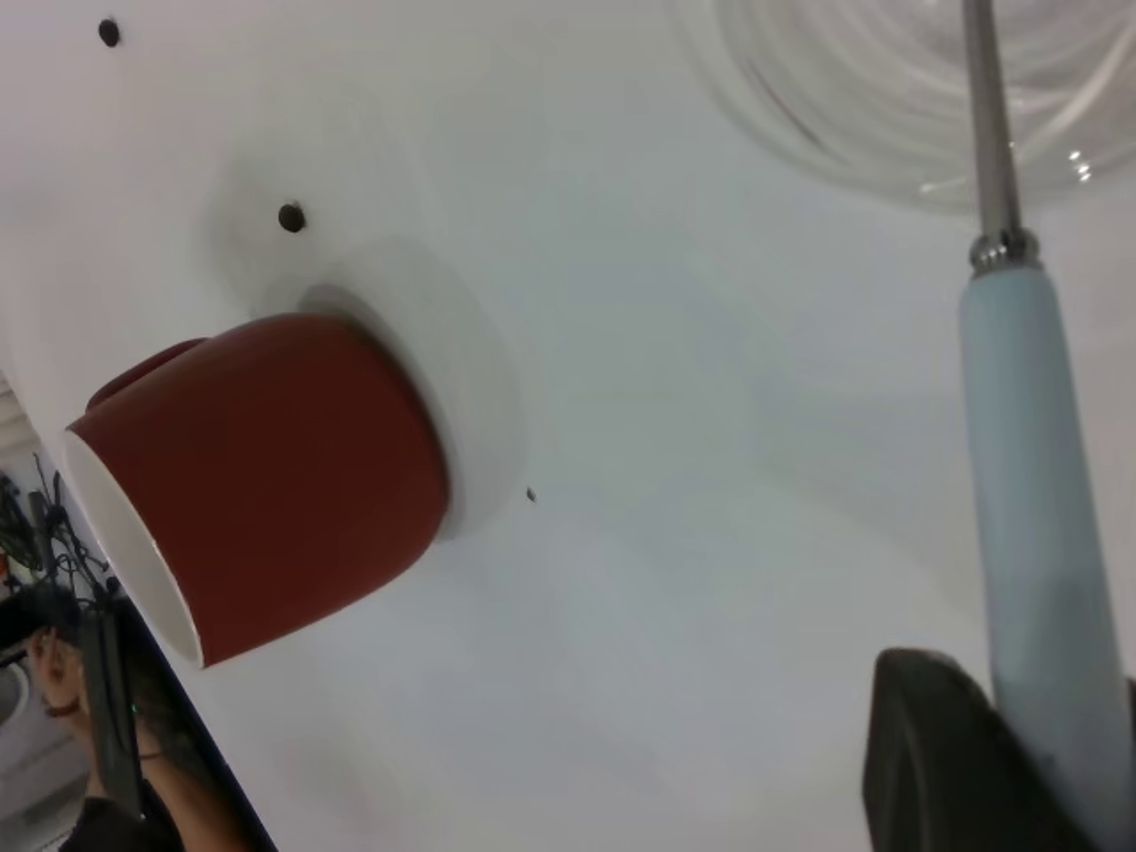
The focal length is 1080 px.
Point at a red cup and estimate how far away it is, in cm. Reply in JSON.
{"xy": [258, 471], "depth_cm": 29.7}
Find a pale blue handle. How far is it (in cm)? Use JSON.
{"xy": [1055, 657], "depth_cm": 9.5}
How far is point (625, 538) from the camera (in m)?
0.280
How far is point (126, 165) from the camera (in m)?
0.432
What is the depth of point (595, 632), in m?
0.316
